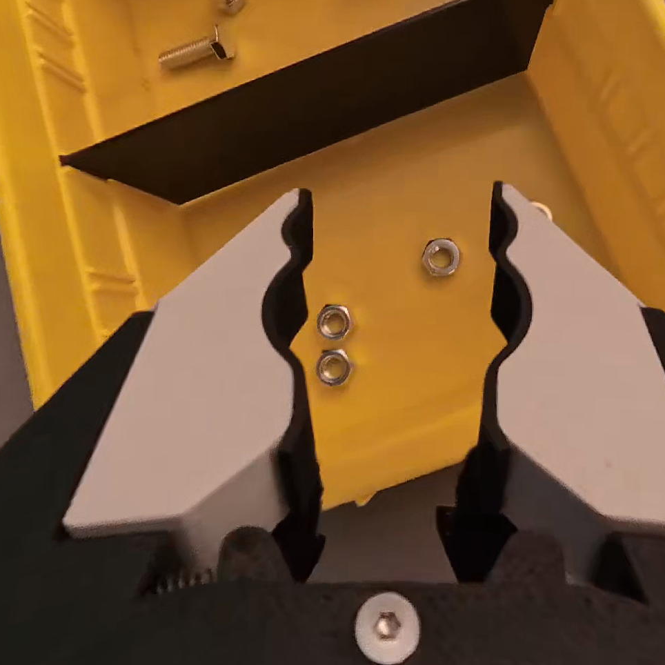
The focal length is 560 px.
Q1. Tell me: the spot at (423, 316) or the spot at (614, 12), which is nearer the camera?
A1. The closer one is the spot at (614, 12).

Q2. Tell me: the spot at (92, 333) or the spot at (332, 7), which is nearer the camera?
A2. The closer one is the spot at (92, 333).

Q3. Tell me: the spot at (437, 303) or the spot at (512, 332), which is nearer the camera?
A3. The closer one is the spot at (512, 332).

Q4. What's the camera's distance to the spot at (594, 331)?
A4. 8.4 centimeters, roughly.

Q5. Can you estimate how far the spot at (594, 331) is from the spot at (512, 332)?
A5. About 1.9 centimeters, straight-line.

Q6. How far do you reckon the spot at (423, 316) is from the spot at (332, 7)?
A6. Around 16.6 centimeters.

